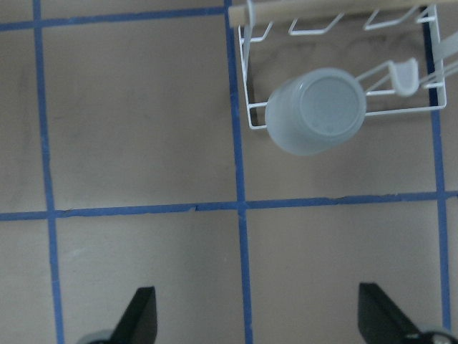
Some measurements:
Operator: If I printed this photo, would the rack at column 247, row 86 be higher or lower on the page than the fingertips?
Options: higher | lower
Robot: higher
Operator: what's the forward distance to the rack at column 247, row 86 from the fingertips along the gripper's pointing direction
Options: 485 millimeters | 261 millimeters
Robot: 261 millimeters
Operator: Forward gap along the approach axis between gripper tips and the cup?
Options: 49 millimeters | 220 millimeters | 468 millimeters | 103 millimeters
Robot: 103 millimeters
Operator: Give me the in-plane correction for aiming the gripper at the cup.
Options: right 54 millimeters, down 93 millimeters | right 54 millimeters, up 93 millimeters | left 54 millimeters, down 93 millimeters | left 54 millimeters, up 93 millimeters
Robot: right 54 millimeters, up 93 millimeters
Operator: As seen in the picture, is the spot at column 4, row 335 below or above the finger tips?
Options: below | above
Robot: below
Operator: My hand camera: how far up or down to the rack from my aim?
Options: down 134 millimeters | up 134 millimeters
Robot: up 134 millimeters
